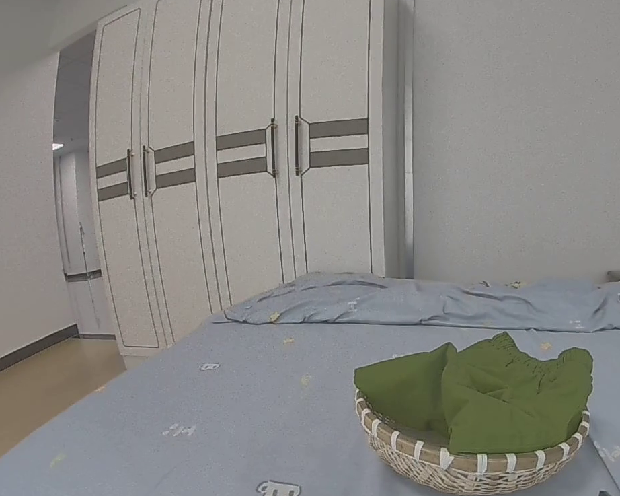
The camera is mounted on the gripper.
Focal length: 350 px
**Determine whether the spot at pixel (169, 158) is positioned at a distance of less than 4.1 m from the camera. Answer yes or no.**
yes

**Determine whether the spot at pixel (299, 138) is positioned at a distance of less than 2 m from the camera. Answer yes or no.**
yes

**Determine whether the spot at pixel (156, 336) is positioned at a distance of less than 0.8 m from the camera. Answer yes or no.**
no

**Determine whether the spot at pixel (131, 409) is positioned at a distance of less than 0.29 m from the camera. Answer yes or no.**
no

**Determine whether the spot at pixel (608, 143) is positioned at a distance of less than 0.68 m from the camera. Answer yes or no.**
no

**Determine whether the spot at pixel (323, 154) is positioned at a distance of less than 0.8 m from the camera. Answer yes or no.**
no

**camera to the spot at pixel (330, 14) distance pls
Use m. Number only.**
1.42

